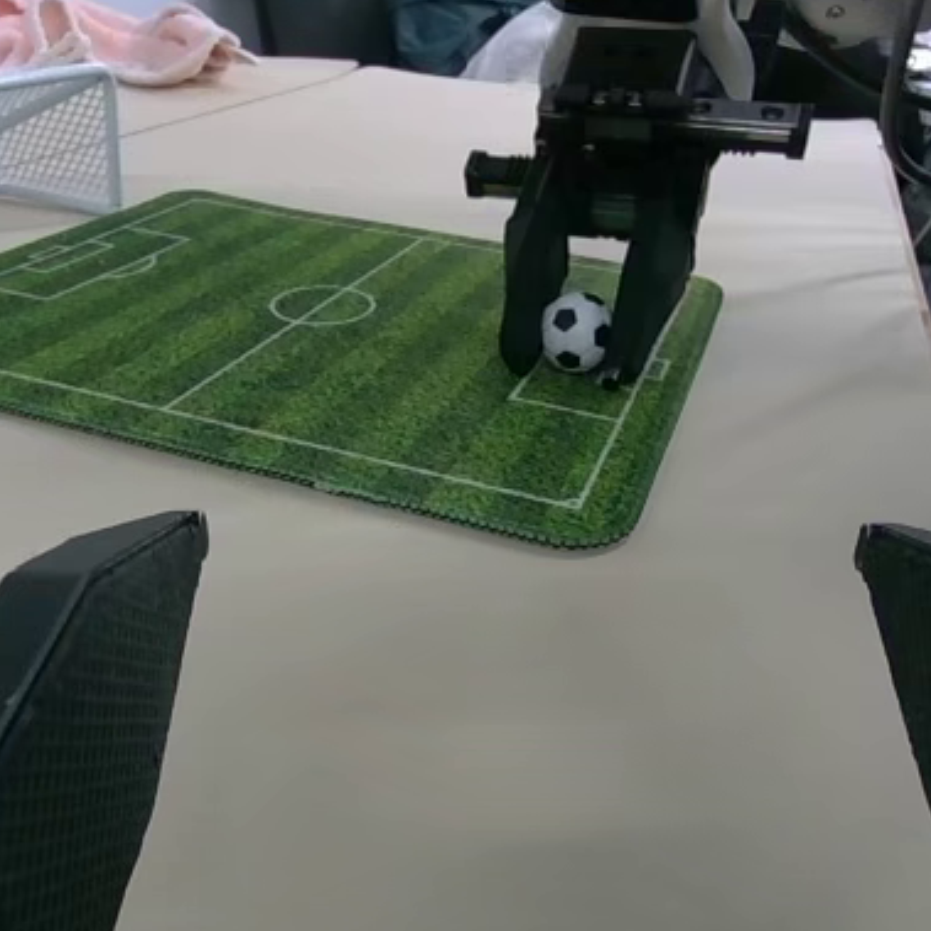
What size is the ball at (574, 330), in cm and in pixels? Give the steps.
True span ≈ 2.1 cm
Opposite edges: (568, 370), (580, 293)
Span in the image = √((580 - 568)² + (370 - 293)²) = 78 px
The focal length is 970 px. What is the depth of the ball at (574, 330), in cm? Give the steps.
Depth = focal length · true span / span in the image = 970 · 2.1 / 78 = 26.1 cm
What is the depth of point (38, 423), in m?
0.227
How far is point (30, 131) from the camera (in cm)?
37.5
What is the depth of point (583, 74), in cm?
26.6
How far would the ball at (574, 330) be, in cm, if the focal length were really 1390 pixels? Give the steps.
Depth = focal length · true span / span in the image = 1390 · 2.1 / 78 = 37.4 cm
